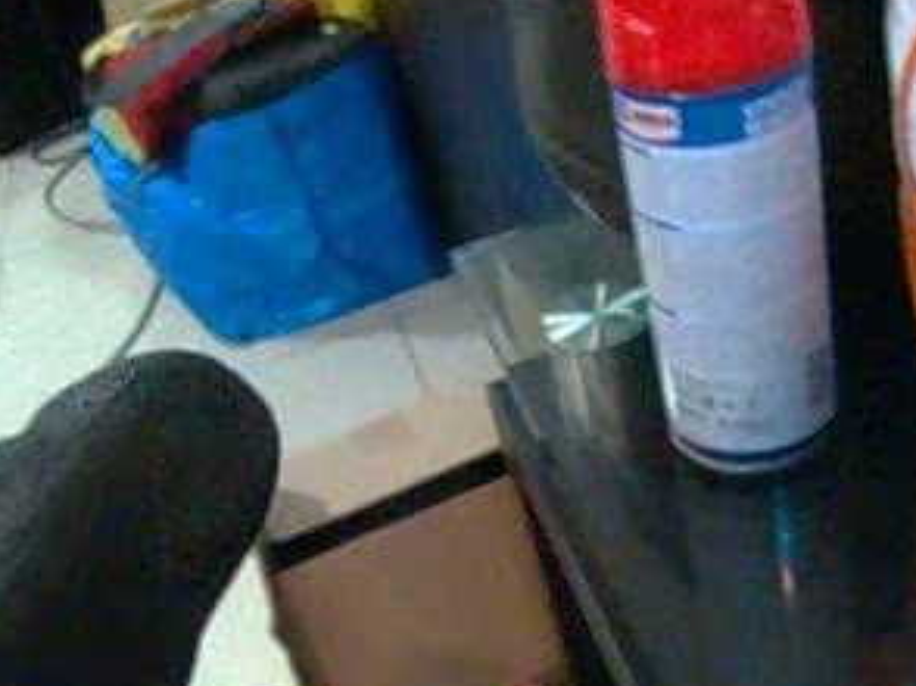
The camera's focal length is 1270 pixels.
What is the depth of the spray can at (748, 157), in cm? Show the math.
Actual span ≈ 5.6 cm
Edges: (627, 173), (818, 148)
Span in the image = √((818 - 627)² + (173 - 148)²) = 193 px
Depth = focal length · actual span / span in the image = 1270 · 5.6 / 193 = 36.8 cm
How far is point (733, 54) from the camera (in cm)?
34.5
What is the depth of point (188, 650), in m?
0.09
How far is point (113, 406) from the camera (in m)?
0.09
